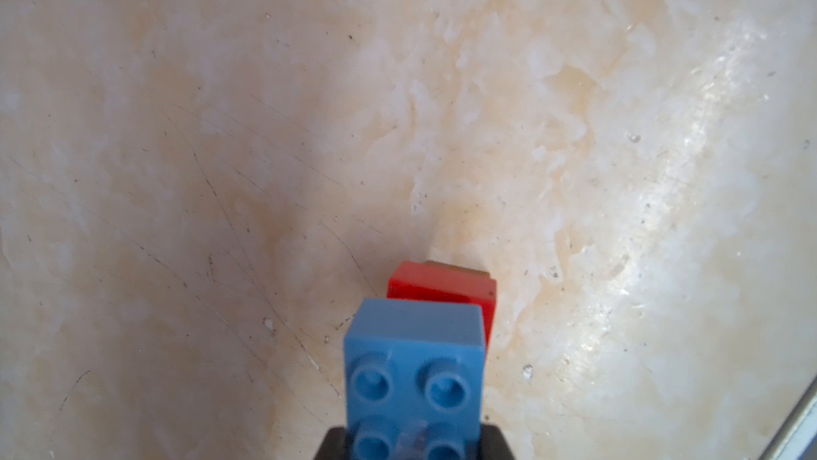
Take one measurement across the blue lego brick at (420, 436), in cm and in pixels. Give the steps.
Actual size ≈ 2.8 cm
Edge pixels: (351, 432), (477, 440)
Size in pixels = √((477 − 351)² + (440 − 432)²) = 126 px
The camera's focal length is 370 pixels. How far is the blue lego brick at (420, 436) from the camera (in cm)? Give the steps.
Distance from the camera = focal length × actual size ÷ size in pixels = 370 × 2.8 ÷ 126 = 8.2 cm
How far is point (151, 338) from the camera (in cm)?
23.3
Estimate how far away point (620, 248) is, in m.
0.165
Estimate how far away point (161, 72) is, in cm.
19.6
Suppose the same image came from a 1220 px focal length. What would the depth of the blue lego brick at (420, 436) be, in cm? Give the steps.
Distance from the camera = focal length × actual size ÷ size in pixels = 1220 × 2.8 ÷ 126 = 27.1 cm
